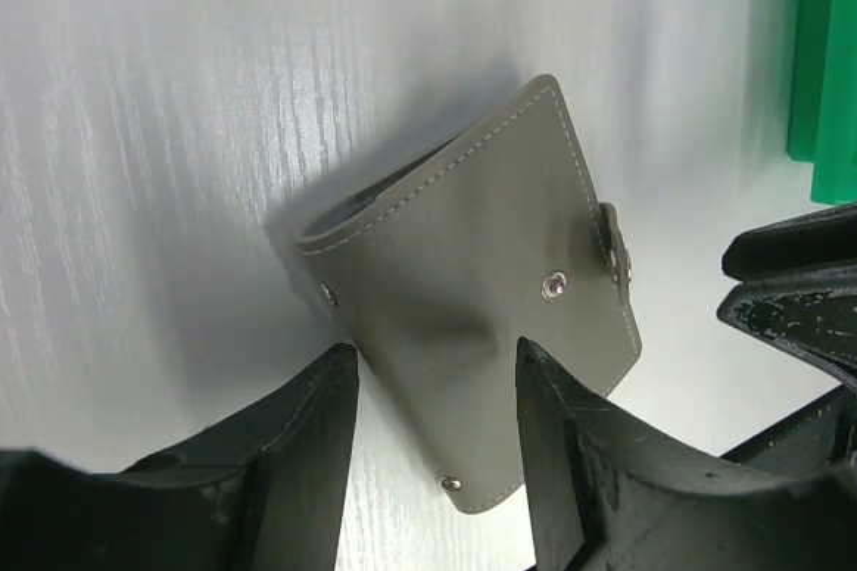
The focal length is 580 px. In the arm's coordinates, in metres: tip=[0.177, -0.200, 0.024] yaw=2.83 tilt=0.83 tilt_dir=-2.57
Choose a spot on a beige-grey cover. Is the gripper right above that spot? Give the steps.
Beige-grey cover: pixel (433, 259)
Where the gripper would land: (433, 356)
Offset right in the picture: about -0.002 m
Offset up in the picture: about 0.027 m
Picture right, in the arm's axes = (cos(yaw), sin(yaw)) = (cos(2.83), sin(2.83)) = (-0.952, 0.307)
Picture up, in the arm's axes = (-sin(yaw), cos(yaw)) = (-0.307, -0.952)
Move = offset right * picture right + offset up * picture up = -0.002 * (-0.952, 0.307) + 0.027 * (-0.307, -0.952) = (-0.006, -0.026) m
New position = tip + move = (0.177, -0.200) + (-0.006, -0.026) = (0.171, -0.226) m
Length of the move = sqrt((-0.006)^2 + (-0.026)^2) = 0.027 m
Lined up (within 0.02 m)? 0.027 >= 0.02, so no
